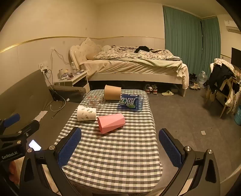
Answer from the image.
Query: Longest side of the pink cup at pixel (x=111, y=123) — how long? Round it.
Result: 10 cm
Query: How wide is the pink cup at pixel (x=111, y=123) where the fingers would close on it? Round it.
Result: 6 cm
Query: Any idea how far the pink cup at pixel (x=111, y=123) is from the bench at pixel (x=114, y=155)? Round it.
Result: 11 cm
